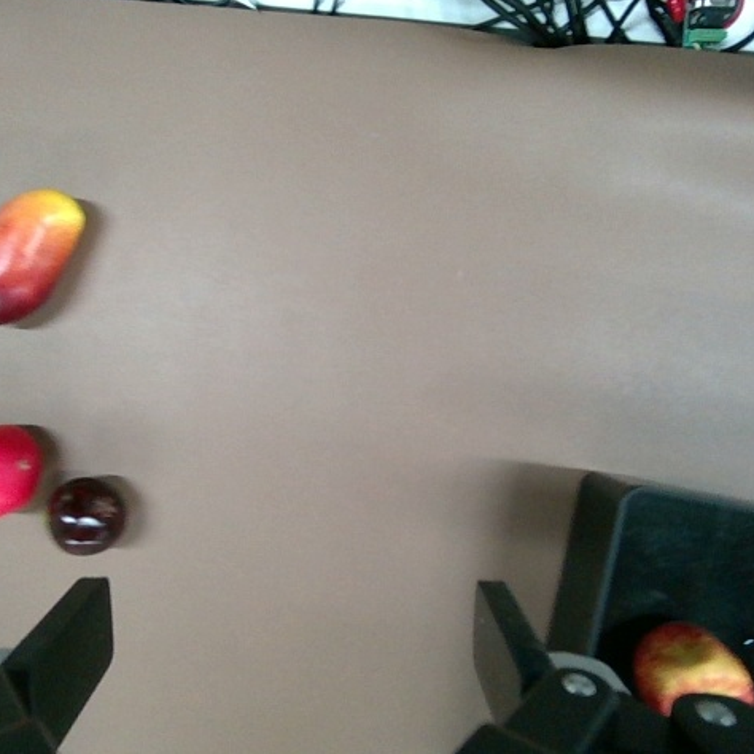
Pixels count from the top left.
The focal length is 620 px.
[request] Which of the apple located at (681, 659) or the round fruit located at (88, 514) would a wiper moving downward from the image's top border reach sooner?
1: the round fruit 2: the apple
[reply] 1: the round fruit
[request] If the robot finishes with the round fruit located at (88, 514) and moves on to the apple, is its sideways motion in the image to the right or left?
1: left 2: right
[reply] 2: right
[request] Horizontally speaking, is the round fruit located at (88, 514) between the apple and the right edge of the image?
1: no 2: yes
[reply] 1: no
